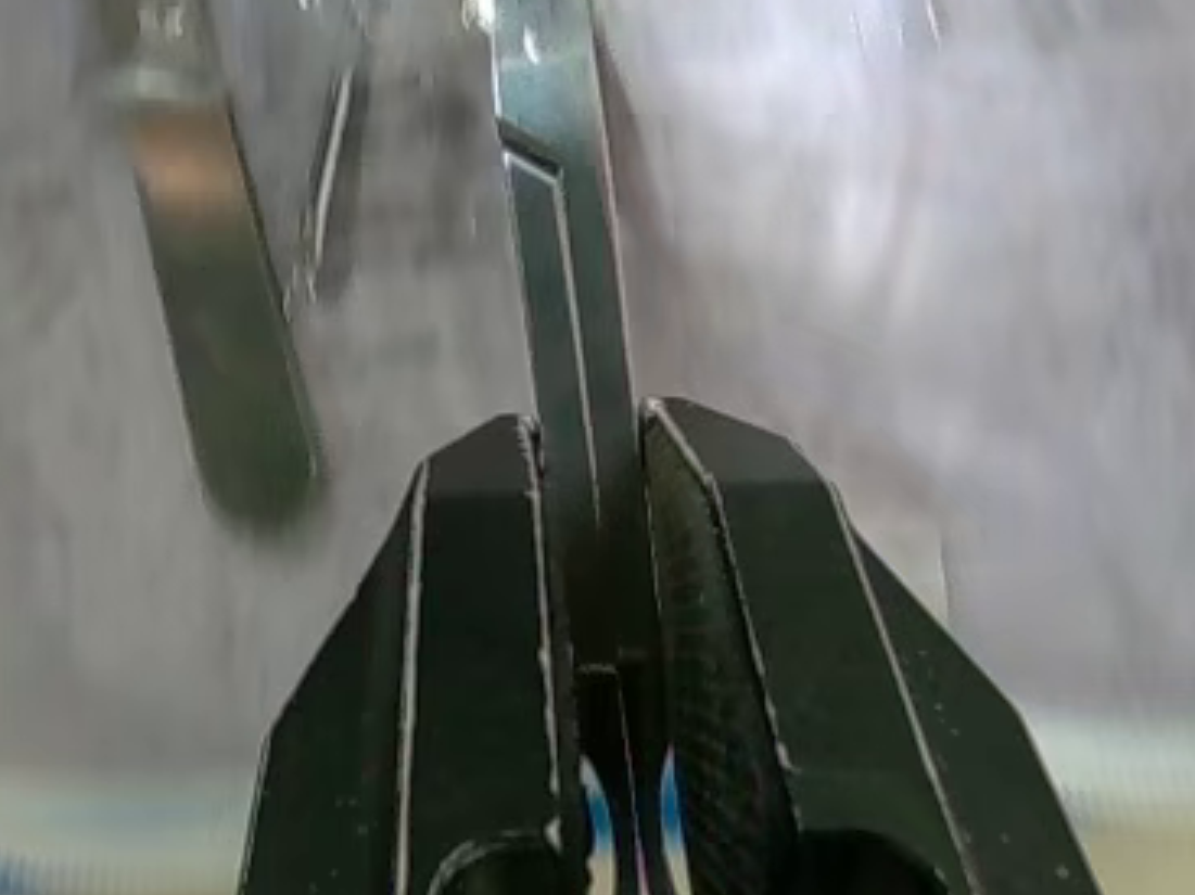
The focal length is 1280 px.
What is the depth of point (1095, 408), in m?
0.13
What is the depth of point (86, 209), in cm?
13.3
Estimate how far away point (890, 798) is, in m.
0.06
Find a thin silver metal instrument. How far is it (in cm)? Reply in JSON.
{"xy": [164, 89], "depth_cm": 13.4}
